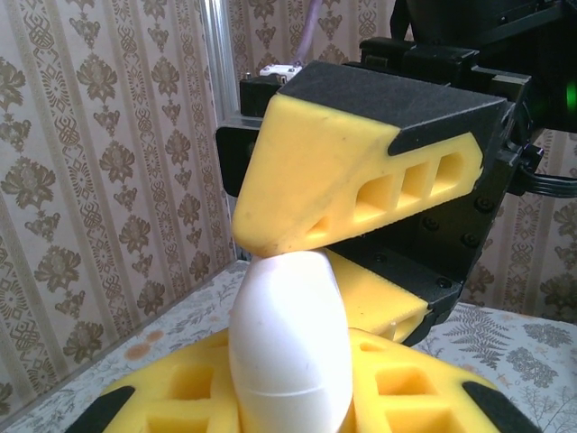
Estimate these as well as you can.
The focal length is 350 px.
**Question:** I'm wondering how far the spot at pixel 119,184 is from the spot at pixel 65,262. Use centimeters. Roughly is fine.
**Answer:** 15 cm.

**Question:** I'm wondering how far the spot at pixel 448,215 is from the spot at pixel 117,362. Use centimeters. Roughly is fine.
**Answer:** 59 cm.

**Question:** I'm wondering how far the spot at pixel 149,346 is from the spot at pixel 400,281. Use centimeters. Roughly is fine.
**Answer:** 57 cm.

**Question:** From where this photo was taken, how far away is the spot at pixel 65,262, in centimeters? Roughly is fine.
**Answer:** 54 cm.

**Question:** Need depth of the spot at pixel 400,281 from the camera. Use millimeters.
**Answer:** 135 mm.

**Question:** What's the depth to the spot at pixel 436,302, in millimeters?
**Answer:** 127 mm.

